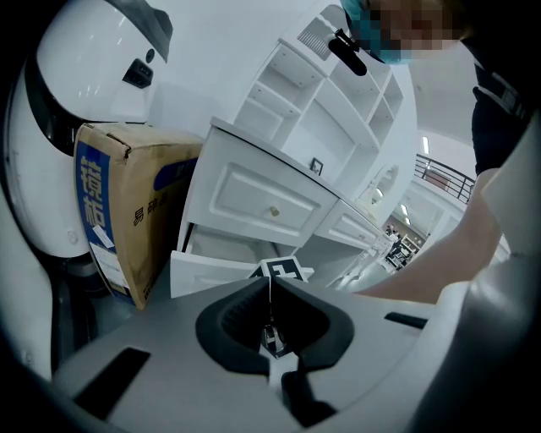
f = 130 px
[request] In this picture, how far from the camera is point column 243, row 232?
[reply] 34.7 cm.
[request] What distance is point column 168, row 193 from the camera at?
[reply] 33.1 cm.
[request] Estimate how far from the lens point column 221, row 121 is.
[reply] 19.3 cm.
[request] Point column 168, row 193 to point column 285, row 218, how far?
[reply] 36.6 cm.
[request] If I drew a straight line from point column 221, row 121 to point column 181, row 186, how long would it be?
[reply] 32.1 cm.
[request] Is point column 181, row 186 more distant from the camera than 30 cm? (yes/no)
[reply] Yes.
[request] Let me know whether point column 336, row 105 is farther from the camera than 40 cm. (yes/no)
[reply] Yes.
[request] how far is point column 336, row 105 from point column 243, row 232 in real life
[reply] 95.9 cm.
